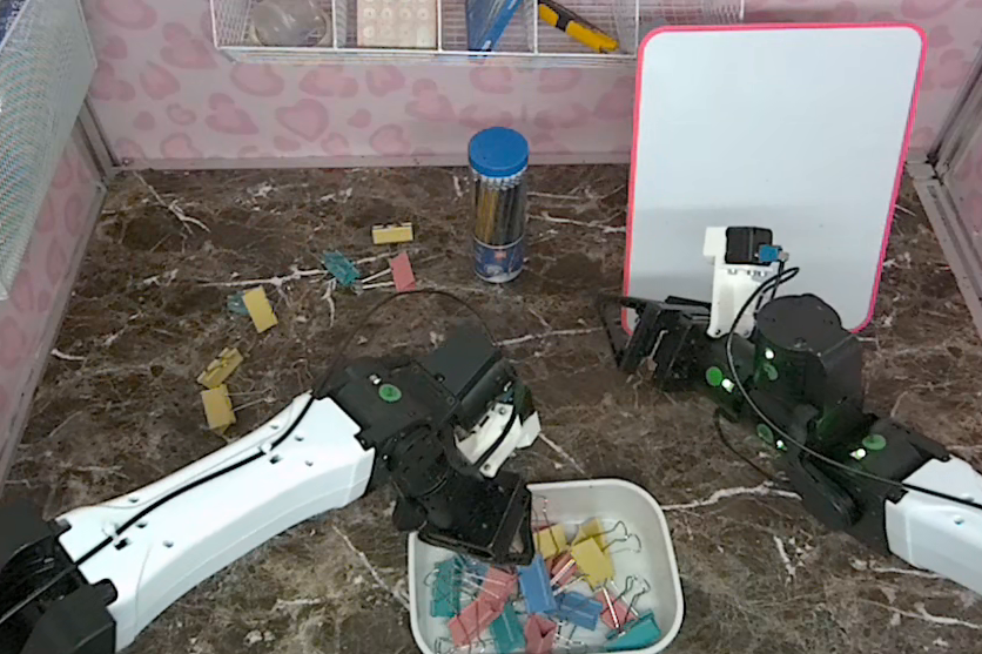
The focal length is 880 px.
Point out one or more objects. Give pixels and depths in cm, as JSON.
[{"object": "yellow binder clip upright", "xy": [257, 302], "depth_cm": 104.5}, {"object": "yellow utility knife", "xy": [589, 33], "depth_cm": 98.5}, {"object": "blue lid pencil canister", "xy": [499, 156], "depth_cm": 96.6}]
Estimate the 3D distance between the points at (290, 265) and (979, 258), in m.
0.91
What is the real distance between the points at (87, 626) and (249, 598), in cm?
48.4
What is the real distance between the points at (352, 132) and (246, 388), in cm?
40.1
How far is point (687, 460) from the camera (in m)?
0.94
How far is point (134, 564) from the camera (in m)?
0.45
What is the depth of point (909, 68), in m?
0.86
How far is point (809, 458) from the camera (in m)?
0.62
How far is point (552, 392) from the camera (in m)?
1.00
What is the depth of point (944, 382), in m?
1.01
